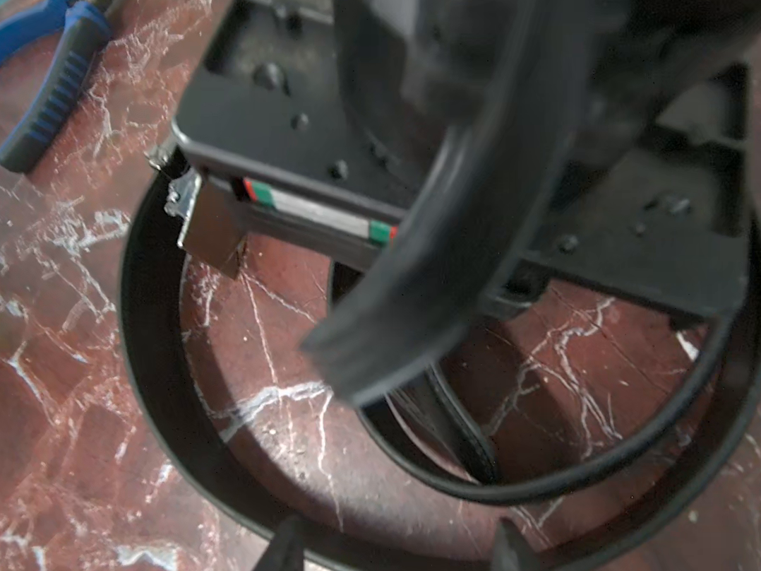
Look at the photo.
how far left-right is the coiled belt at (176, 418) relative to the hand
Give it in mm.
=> 90 mm left, approximately.
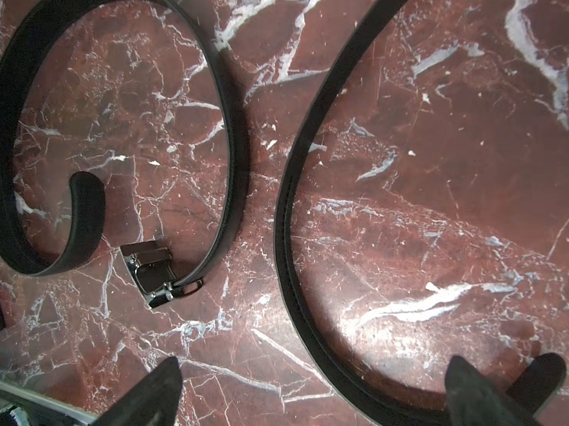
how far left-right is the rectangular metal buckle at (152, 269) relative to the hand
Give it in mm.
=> 166 mm left, approximately.
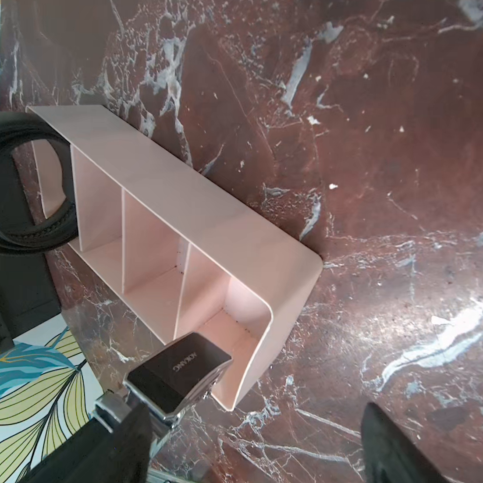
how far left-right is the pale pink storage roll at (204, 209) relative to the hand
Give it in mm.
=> 38 mm left, approximately.
